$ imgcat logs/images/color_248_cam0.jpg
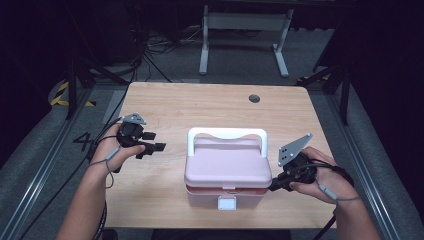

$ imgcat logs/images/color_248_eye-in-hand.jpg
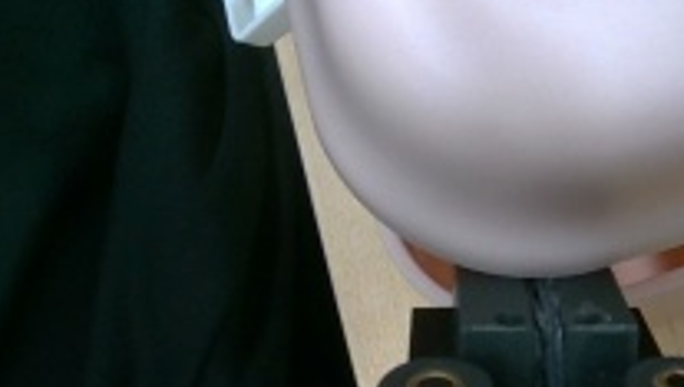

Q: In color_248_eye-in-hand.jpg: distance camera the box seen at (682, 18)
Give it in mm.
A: 69 millimetres.
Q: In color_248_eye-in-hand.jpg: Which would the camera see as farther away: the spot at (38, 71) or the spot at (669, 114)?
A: The spot at (38, 71).
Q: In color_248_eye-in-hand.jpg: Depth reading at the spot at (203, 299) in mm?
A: 261 millimetres.
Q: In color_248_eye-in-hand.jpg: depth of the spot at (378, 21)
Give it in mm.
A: 75 millimetres.
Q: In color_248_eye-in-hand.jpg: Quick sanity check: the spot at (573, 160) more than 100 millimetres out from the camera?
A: No.
